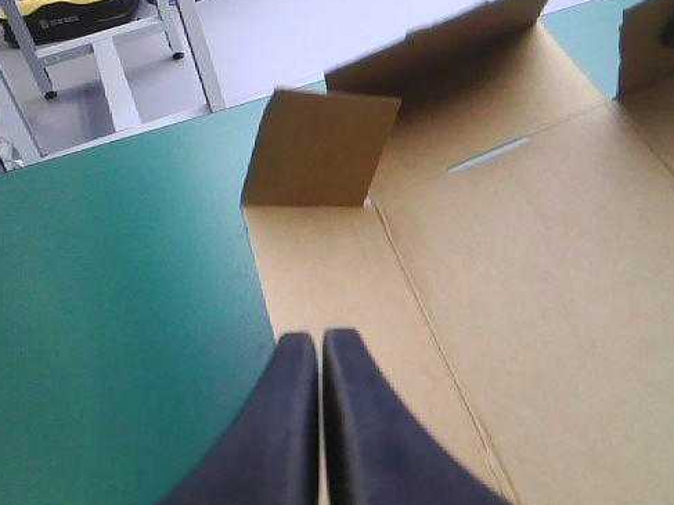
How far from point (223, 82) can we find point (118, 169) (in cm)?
179.4

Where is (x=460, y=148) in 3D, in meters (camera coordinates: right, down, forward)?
(0.072, -0.061, 0.403)

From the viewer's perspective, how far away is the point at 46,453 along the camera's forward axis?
0.448m

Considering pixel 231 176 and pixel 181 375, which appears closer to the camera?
pixel 181 375

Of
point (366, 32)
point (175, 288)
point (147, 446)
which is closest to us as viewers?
point (147, 446)

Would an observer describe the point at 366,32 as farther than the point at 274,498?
Yes

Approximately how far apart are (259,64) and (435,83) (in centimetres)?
217.8

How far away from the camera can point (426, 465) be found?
0.078 meters

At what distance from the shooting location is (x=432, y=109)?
1.354 feet

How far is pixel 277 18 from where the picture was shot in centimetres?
277.5

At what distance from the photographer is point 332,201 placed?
37.7 centimetres

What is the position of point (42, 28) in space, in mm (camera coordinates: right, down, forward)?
(-1259, -959, 2837)

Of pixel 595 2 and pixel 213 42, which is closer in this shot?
pixel 595 2

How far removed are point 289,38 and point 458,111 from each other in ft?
7.695

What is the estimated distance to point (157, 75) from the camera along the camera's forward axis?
2.518 meters

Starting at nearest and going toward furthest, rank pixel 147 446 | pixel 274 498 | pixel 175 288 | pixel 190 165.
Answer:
1. pixel 274 498
2. pixel 147 446
3. pixel 175 288
4. pixel 190 165

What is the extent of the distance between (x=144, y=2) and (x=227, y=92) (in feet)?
3.123

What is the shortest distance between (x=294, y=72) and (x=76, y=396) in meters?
2.054

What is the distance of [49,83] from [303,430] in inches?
110.54

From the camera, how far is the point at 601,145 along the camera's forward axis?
39.7 centimetres

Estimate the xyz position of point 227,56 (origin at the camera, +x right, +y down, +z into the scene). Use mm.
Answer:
(-421, -758, 2579)

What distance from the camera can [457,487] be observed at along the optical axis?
0.074m

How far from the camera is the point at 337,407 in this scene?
97 millimetres
